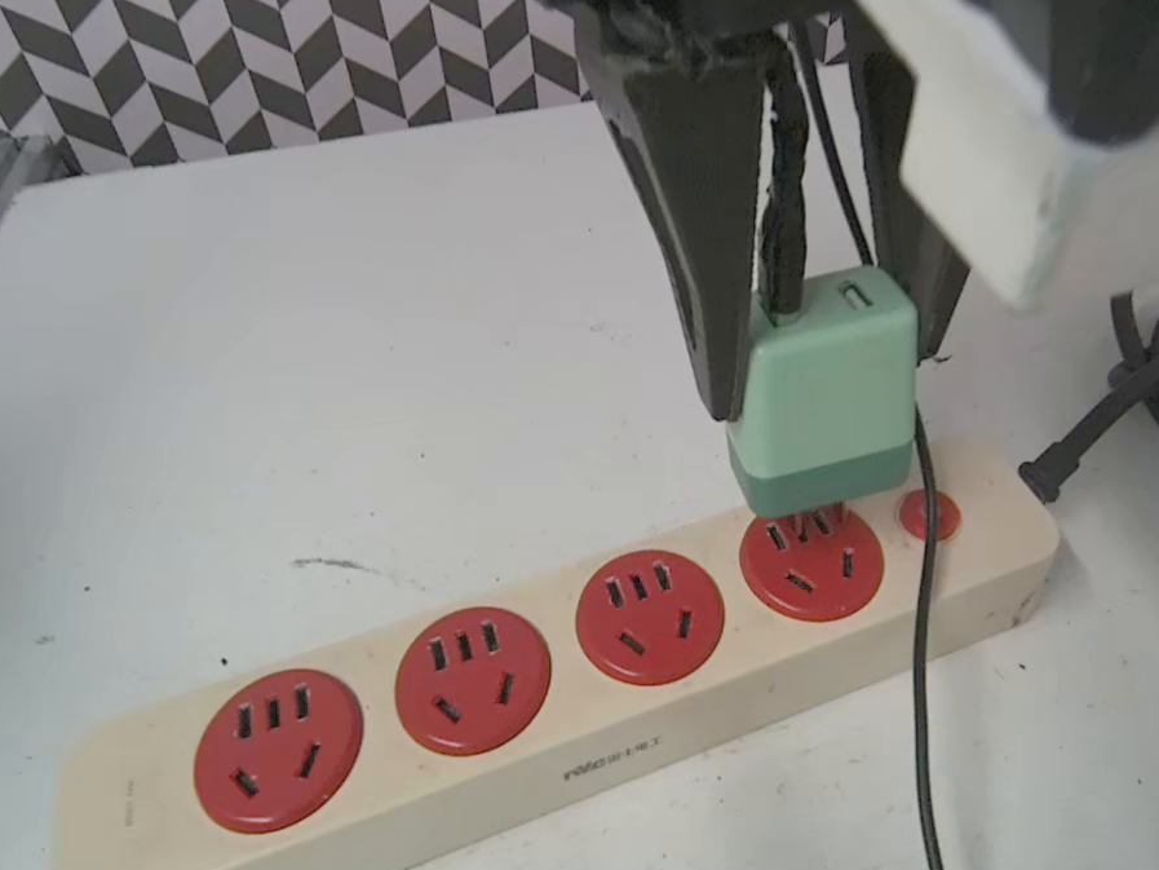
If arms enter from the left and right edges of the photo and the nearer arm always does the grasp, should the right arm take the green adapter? Yes.
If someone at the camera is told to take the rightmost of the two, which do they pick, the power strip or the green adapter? The green adapter.
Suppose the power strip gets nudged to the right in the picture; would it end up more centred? Yes.
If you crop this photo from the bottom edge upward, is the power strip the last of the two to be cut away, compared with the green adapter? No.
